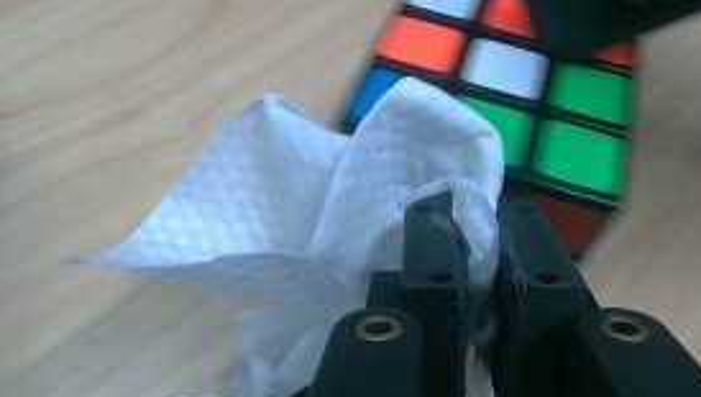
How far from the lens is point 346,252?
0.091 meters

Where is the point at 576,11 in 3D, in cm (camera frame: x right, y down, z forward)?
(4.6, -3.8, 10.9)

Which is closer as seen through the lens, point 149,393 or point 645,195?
point 149,393

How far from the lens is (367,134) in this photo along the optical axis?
0.090 metres

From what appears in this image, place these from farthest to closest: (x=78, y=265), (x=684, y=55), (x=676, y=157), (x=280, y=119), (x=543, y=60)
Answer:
(x=684, y=55) > (x=676, y=157) > (x=78, y=265) > (x=543, y=60) > (x=280, y=119)

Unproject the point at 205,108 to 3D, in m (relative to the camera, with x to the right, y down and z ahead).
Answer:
(-0.045, -0.028, 0.186)

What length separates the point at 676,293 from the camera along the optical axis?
0.146m

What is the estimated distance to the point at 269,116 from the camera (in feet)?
0.314

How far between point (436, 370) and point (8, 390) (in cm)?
11.3

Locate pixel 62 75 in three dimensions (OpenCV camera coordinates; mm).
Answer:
(-93, -40, 194)

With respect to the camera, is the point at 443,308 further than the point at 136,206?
No

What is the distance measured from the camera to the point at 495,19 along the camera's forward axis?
0.124 meters

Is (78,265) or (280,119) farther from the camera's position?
(78,265)

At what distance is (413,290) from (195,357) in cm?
8.9

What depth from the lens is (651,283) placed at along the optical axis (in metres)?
0.148

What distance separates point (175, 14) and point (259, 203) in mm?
142

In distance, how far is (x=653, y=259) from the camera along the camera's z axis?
0.499 ft

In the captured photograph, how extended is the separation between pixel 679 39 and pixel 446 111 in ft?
0.567

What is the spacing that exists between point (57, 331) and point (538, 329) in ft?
0.407

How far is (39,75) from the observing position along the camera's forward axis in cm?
19.4

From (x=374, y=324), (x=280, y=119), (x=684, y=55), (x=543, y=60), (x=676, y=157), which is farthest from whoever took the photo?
(x=684, y=55)

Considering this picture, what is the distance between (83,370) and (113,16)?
130mm

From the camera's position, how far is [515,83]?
0.371 ft
